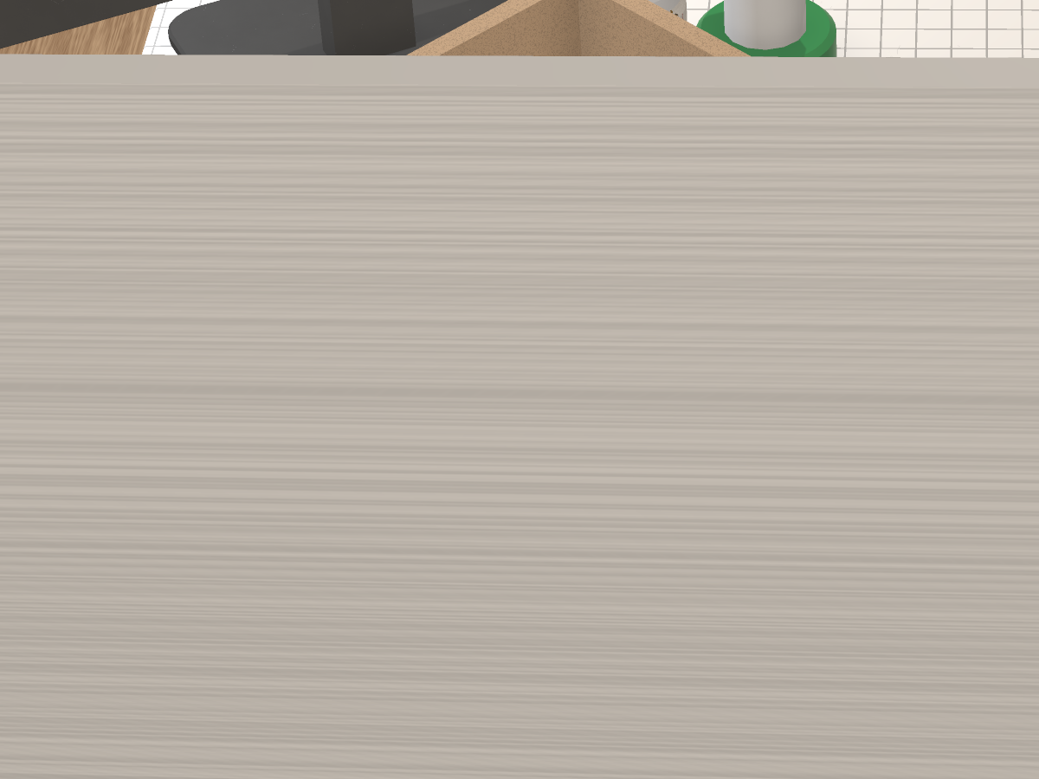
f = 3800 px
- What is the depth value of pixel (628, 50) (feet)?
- Seen from the camera, pixel (628, 50) lies at a depth of 6.9 feet.
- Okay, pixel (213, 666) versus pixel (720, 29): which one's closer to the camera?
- Comparing how far pixel (213, 666) and pixel (720, 29) are from the camera, the nearer is pixel (213, 666).
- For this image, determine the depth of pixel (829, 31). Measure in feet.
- In this image, the depth of pixel (829, 31) is roughly 7.9 feet.
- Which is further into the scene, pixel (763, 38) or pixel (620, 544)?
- Looking at pixel (763, 38) and pixel (620, 544), the one further back is pixel (763, 38).
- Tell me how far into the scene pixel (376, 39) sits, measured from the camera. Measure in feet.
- The z-distance from the camera to pixel (376, 39) is 8.0 feet.
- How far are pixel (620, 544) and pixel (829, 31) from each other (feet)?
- The real-world distance between pixel (620, 544) and pixel (829, 31) is approximately 2.8 feet.
